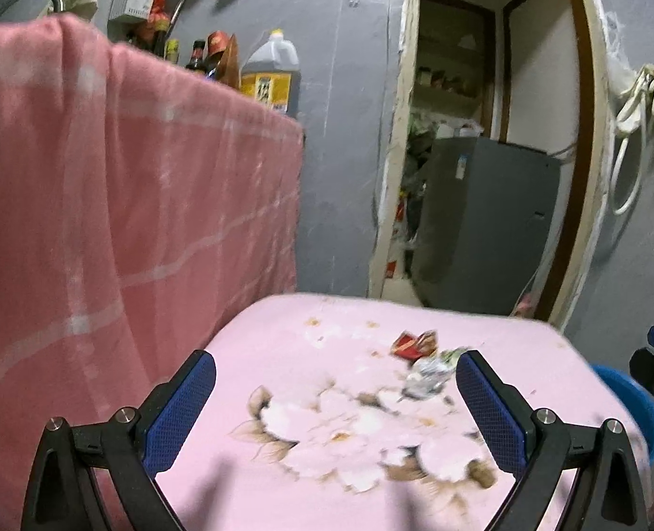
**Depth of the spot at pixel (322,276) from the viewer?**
Approximately 31.0in

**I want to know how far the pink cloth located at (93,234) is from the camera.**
Approximately 4.0in

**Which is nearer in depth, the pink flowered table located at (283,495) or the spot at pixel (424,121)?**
The pink flowered table located at (283,495)

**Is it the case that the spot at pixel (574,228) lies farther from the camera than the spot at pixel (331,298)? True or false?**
True

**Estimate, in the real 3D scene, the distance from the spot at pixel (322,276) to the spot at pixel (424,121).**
Approximately 58.1in

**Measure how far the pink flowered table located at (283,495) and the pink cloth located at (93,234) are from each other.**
Approximately 6.8in

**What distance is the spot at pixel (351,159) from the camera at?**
Approximately 26.6in

